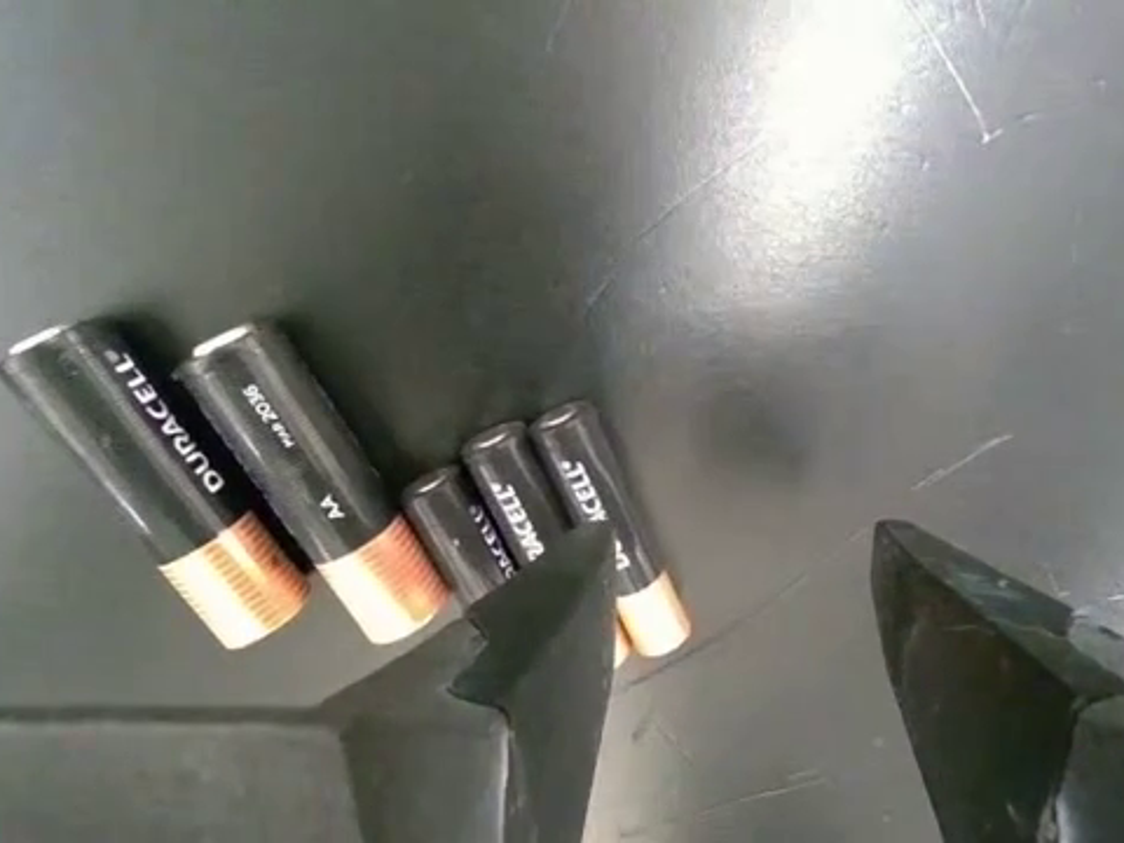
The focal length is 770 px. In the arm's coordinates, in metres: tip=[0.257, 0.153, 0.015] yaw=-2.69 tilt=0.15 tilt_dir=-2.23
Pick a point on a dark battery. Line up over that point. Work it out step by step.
Dark battery: pixel (572, 441)
Spot straight below the gripper: (712, 498)
Gap right in the picture ≈ -0.023 m
Gap up in the picture ≈ 0.014 m
Picture right, in the arm's axes = (cos(yaw), sin(yaw)) = (cos(-2.69), sin(-2.69)) = (-0.900, -0.436)
Picture up, in the arm's axes = (-sin(yaw), cos(yaw)) = (0.436, -0.900)
Move = gap right × picture right + gap up × picture up = -0.023 × (-0.900, -0.436) + 0.014 × (0.436, -0.900) = (0.027, -0.003) m
New position = tip + move = (0.257, 0.153) + (0.027, -0.003) = (0.284, 0.150) m
Length of the move = √(0.027² + (-0.003)²) = 0.027 m
Lined up to begin with (within 0.02 m)? 0.027 ≥ 0.02, so no
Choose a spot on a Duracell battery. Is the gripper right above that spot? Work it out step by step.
Duracell battery: pixel (83, 385)
Spot straight below the gripper: (712, 498)
Gap right in the picture ≈ -0.088 m
Gap up in the picture ≈ 0.026 m
Picture right, in the arm's axes = (cos(yaw), sin(yaw)) = (cos(-2.69), sin(-2.69)) = (-0.900, -0.436)
Picture up, in the arm's axes = (-sin(yaw), cos(yaw)) = (0.436, -0.900)
Move = gap right × picture right + gap up × picture up = -0.088 × (-0.900, -0.436) + 0.026 × (0.436, -0.900) = (0.091, 0.015) m
New position = tip + move = (0.257, 0.153) + (0.091, 0.015) = (0.348, 0.168) m
Length of the move = √(0.091² + 0.015²) = 0.092 m
Lined up (within 0.02 m)? 0.092 ≥ 0.02, so no
